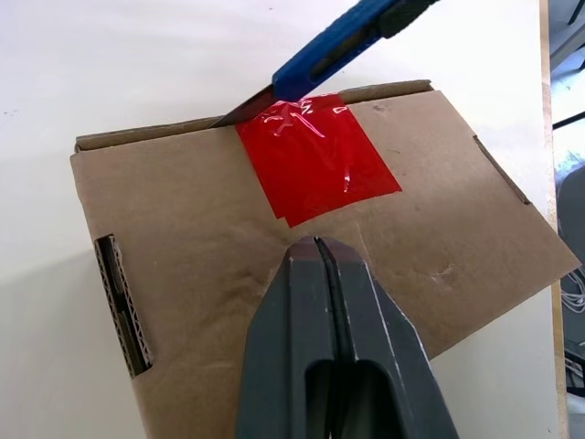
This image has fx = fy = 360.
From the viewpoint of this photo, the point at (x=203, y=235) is 99 mm away.
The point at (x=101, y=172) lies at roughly 101 mm from the camera.
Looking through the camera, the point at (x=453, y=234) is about 118 mm away.
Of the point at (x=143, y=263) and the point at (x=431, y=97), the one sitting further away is the point at (x=431, y=97).
